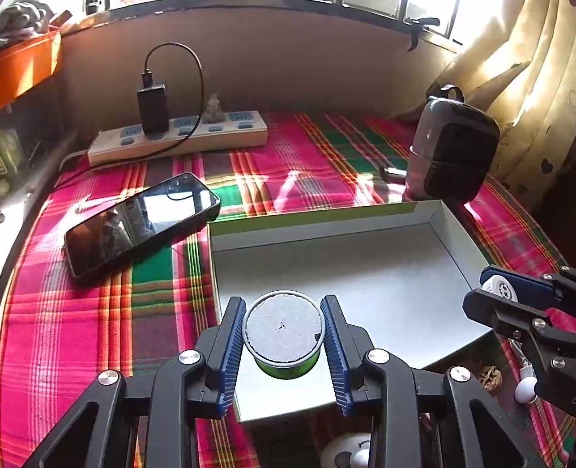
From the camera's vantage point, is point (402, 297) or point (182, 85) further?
point (182, 85)

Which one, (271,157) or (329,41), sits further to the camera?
(329,41)

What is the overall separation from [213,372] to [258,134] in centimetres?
33.4

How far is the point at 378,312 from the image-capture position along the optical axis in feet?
0.681

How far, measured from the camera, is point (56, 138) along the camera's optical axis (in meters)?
0.350

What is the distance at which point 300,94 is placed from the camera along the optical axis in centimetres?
47.8

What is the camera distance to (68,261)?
192 millimetres

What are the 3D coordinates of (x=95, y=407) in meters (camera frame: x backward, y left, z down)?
(-0.052, 0.054, 0.049)

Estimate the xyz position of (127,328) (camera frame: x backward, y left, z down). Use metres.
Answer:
(-0.173, 0.120, 0.071)

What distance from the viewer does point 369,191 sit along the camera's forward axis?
1.049 feet

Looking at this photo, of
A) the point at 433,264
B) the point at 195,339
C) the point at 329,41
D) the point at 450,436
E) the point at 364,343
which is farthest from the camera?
the point at 329,41

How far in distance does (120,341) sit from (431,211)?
319 millimetres

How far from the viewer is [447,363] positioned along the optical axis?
17.2 cm

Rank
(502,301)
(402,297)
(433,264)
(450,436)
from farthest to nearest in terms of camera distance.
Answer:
(433,264)
(402,297)
(502,301)
(450,436)

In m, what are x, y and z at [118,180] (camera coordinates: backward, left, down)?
(-0.292, 0.210, -0.066)

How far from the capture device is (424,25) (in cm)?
42.4

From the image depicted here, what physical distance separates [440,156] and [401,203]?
0.088 m

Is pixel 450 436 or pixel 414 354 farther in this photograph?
pixel 414 354

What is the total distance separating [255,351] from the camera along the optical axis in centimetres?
9.7

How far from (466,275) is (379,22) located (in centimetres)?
46.8

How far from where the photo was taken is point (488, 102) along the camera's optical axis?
0.415 metres

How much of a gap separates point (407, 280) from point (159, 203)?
0.248m

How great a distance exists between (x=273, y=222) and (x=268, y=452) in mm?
171
